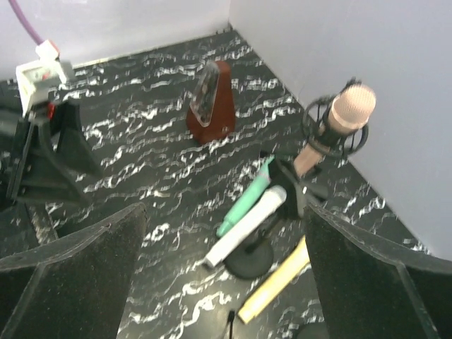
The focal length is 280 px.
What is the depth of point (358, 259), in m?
0.088
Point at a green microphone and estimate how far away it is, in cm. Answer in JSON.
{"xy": [251, 194], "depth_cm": 61.4}
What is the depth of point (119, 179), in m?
0.619
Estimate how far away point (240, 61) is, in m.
0.879
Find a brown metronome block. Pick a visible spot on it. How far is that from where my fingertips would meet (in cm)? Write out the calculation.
Where the fingertips would meet: pixel (223, 209), depth ≈ 14.9 cm
Brown metronome block: pixel (210, 114), depth ≈ 63.0 cm
Forward = object depth − fingertip depth = 63.0 − 14.9 = 48.1 cm
Right of the fingertips ≈ -3.4 cm
Down from the fingertips ≈ -15.0 cm
Total distance = √(forward² + right² + down²) = √(48.1² + (-3.4)² + (-15.0)²) = 50.5 cm
